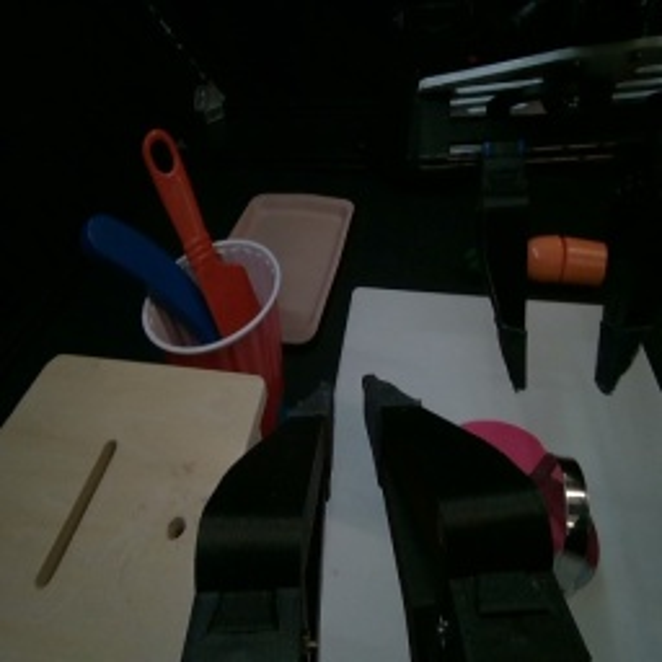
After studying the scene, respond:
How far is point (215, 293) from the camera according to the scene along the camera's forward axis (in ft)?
0.994

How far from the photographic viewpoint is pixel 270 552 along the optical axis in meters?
0.070

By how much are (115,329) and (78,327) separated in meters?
0.046

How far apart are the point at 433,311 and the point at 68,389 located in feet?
1.014

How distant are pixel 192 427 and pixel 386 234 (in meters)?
0.336

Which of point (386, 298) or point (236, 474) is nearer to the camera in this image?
point (236, 474)

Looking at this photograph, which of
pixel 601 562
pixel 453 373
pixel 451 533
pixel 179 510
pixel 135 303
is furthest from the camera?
pixel 135 303

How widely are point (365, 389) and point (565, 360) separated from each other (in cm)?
28.5

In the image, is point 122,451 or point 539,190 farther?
point 539,190

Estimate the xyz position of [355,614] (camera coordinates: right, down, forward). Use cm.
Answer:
(1.4, 13.1, 25.3)

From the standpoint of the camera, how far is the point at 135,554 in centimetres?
17.5

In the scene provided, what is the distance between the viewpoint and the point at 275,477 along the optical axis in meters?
0.084

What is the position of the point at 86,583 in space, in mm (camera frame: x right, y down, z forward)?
(-105, 79, 170)

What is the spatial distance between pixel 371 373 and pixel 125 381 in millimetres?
204

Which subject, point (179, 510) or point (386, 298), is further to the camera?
point (386, 298)

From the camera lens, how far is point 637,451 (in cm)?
29.9

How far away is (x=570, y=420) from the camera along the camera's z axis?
0.319m

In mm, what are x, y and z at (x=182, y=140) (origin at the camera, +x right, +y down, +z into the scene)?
(-258, -250, 683)

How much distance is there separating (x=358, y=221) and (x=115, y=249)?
319 millimetres

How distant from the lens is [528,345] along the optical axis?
36.7 centimetres

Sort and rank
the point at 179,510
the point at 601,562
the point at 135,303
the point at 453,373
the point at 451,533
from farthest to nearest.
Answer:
the point at 135,303 > the point at 453,373 > the point at 601,562 > the point at 179,510 > the point at 451,533

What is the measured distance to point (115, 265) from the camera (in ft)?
0.822

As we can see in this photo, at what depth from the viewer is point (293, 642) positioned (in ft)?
0.215
